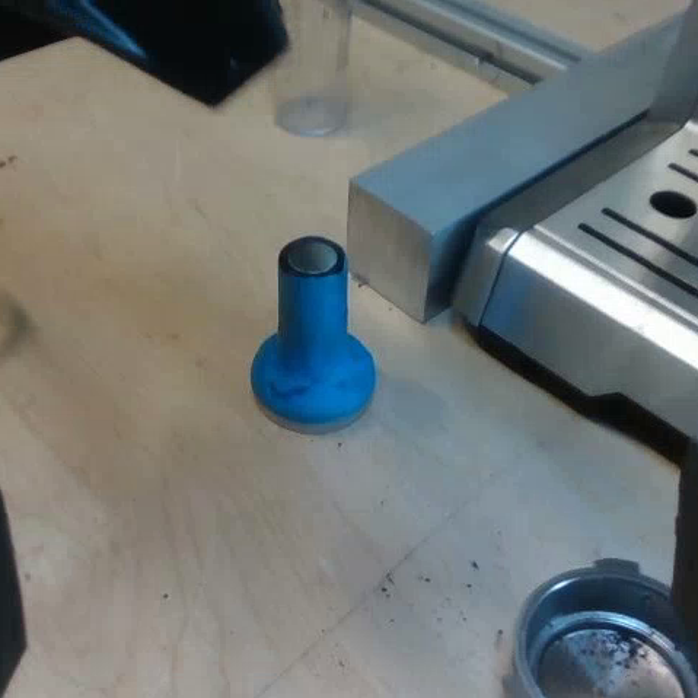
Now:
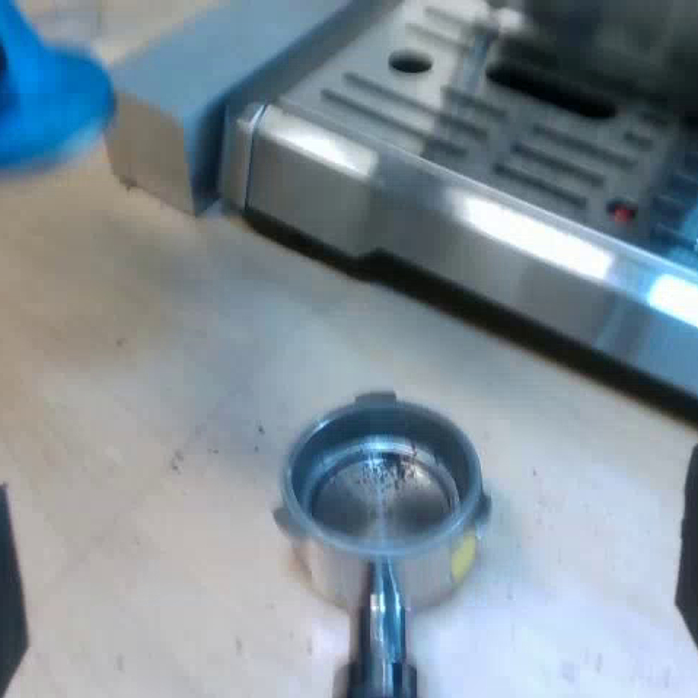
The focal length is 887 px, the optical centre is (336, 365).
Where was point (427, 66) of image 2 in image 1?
[691, 212]
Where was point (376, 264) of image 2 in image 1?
[609, 406]
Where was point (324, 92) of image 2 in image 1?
[581, 226]
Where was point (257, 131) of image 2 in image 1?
[507, 256]
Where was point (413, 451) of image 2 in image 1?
[649, 630]
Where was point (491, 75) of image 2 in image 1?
out of view
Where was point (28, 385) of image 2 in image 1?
[249, 474]
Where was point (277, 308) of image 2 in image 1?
[499, 434]
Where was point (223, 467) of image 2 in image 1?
[434, 599]
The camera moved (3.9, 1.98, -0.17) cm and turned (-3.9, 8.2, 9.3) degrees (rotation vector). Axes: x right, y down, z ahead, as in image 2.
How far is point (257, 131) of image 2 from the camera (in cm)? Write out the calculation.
Match in image 1: (507, 256)
Lens distortion: small
Without the rotation = (507, 256) rotated by (3.9, -8.2, -9.3) degrees = (355, 180)
Disparity in x = 355 − 257 = 98 px
Pixels from centre = 355 − 336 = 19 px
Depth = (focal length × move right − pixels from centre × move ahead) / disparity = (887 × 3.9 − 19 × (-0.17)) / 98 = (3459.3 − (-3.23)) / 98 = 3462.53 / 98 = 35.3 cm
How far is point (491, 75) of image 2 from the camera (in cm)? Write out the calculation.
Match in image 1: out of view, so can't triangulate
Estimated depth ≈ 37.6 cm
